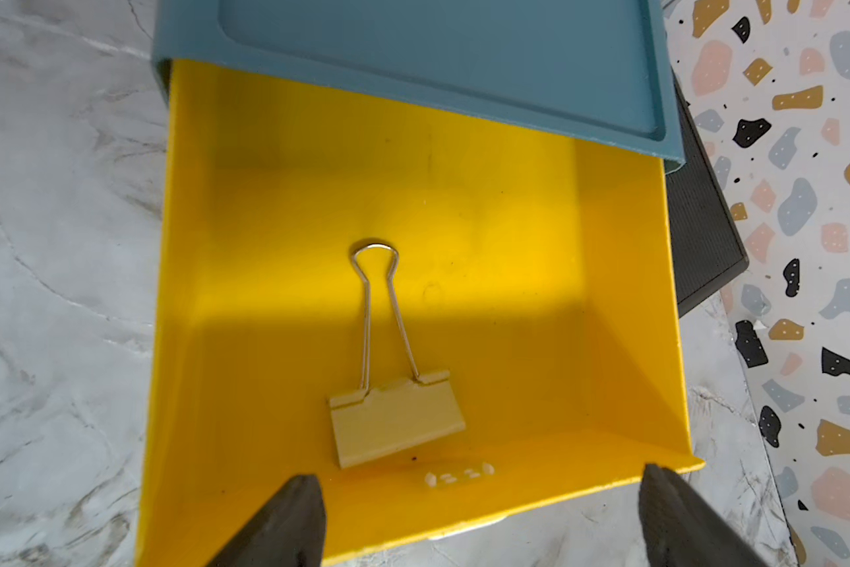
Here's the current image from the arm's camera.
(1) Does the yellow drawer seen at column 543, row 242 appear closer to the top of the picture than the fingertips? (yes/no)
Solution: Yes.
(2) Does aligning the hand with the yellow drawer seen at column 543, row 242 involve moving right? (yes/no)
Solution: yes
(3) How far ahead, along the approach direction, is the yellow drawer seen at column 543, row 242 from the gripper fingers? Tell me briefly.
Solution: About 130 millimetres along the axis.
